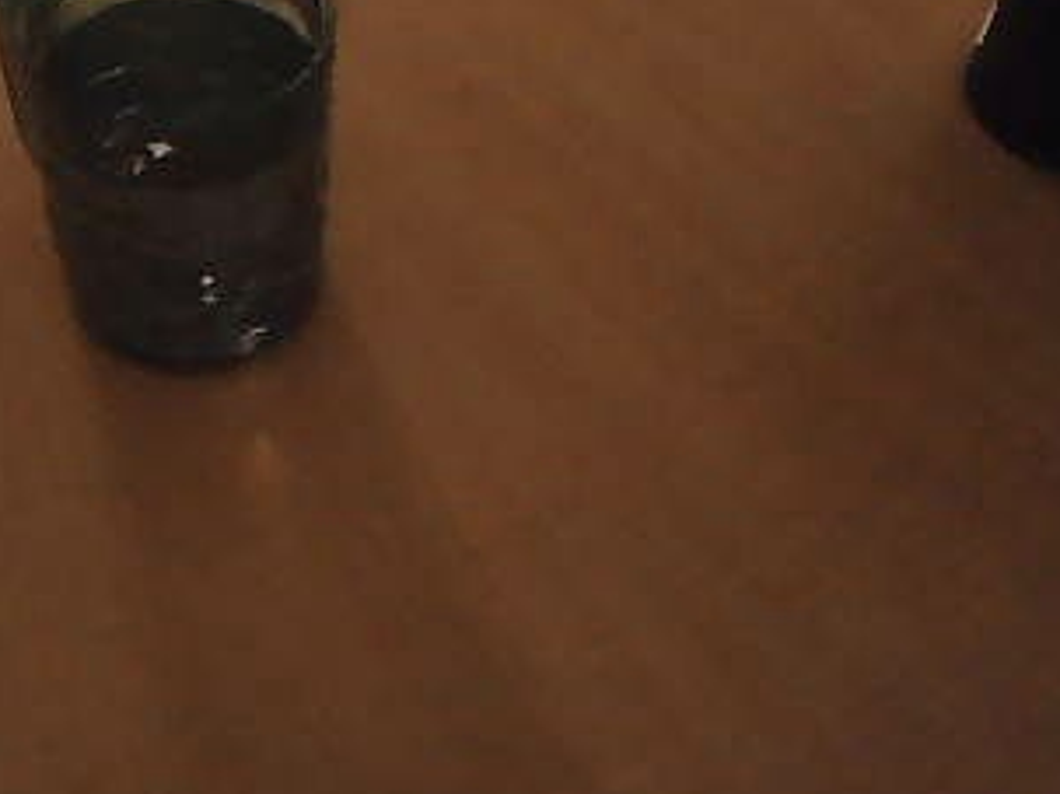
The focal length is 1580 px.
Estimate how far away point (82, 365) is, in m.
0.442
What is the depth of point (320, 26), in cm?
39.1
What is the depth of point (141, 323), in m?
0.425
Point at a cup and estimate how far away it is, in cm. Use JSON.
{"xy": [166, 40], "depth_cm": 42.8}
